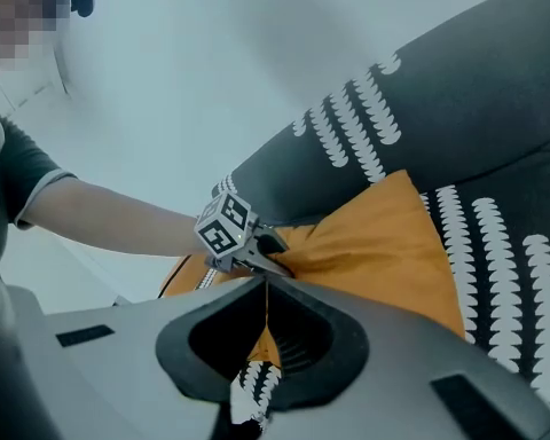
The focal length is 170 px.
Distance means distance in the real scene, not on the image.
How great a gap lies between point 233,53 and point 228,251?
492mm

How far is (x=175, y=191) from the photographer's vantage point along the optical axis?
3.317 feet

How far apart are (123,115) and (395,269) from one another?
4.681 feet

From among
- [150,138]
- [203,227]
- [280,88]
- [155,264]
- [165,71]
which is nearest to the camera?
[203,227]

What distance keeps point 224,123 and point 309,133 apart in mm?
320

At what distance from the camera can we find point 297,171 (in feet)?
1.49

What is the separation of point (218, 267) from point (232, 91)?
478 mm

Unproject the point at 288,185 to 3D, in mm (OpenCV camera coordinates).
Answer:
(39, -102, 500)

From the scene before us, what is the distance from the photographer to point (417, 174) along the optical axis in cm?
28.3

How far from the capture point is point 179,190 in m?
0.98

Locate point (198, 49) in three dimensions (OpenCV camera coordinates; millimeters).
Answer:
(-228, -499, 342)

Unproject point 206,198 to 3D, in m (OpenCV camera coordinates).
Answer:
(-0.365, -0.109, 0.883)

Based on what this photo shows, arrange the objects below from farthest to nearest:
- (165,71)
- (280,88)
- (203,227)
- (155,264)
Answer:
1. (155,264)
2. (165,71)
3. (280,88)
4. (203,227)

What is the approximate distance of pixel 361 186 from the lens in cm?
36.8

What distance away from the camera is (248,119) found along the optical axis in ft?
1.54

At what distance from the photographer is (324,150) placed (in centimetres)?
37.4

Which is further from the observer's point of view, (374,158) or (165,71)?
(165,71)

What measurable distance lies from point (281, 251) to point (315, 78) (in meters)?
0.40

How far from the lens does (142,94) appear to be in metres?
0.57

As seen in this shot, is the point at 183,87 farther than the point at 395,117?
Yes

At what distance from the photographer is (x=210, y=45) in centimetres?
32.4

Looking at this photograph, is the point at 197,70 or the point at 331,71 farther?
the point at 197,70

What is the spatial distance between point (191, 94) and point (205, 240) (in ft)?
1.79
